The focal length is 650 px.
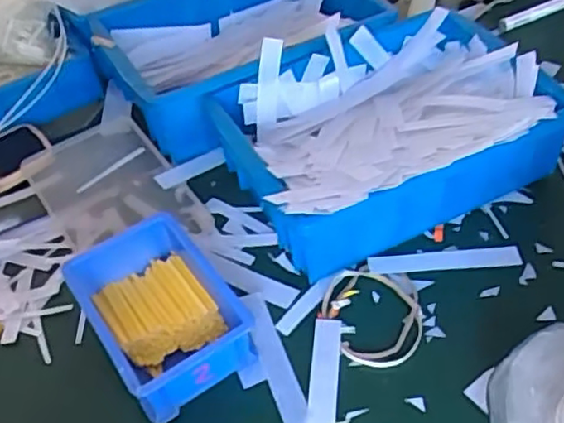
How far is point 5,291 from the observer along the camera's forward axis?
22.94 inches

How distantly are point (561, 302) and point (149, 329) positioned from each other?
12.76 inches

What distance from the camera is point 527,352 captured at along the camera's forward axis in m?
0.414

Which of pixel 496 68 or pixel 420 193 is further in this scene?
pixel 496 68

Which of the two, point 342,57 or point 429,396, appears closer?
point 429,396

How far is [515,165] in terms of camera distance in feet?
1.812

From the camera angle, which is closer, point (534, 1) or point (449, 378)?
point (449, 378)

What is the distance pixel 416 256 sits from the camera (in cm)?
55.3

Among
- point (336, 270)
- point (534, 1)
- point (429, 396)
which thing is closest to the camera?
point (429, 396)

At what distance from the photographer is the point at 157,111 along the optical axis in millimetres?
612

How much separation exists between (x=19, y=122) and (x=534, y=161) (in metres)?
0.529

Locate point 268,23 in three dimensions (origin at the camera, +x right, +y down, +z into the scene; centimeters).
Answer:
(-1.6, -22.3, 77.3)

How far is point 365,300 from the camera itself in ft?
1.737

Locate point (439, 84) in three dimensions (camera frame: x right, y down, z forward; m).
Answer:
(0.147, -0.119, 0.606)

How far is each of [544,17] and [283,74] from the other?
385mm

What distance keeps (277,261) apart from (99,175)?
20.6 cm

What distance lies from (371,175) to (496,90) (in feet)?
0.599

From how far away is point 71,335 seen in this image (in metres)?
0.542

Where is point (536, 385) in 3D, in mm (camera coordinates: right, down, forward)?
(163, 111, 414)

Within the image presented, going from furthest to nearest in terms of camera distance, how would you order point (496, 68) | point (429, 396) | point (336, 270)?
point (496, 68) → point (336, 270) → point (429, 396)

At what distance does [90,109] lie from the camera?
2.476 ft

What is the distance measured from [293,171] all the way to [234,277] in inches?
4.36

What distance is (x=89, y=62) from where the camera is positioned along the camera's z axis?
743 mm
